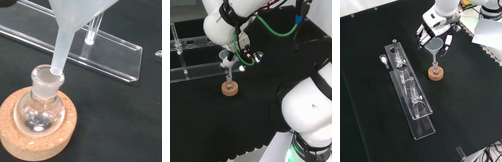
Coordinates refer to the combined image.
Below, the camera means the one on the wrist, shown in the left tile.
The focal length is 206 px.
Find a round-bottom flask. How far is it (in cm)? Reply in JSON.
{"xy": [40, 111], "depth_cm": 19.5}
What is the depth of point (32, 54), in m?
0.306
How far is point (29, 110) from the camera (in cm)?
19.5
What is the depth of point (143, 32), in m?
0.452
